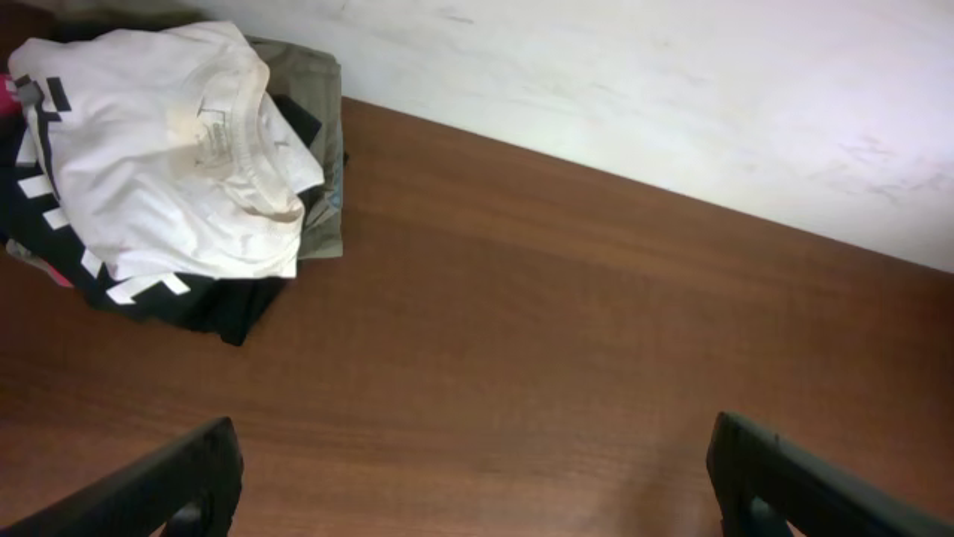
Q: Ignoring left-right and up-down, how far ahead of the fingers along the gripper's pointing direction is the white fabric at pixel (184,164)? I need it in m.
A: Roughly 0.339 m.
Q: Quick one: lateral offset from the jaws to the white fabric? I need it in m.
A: 0.254 m left.
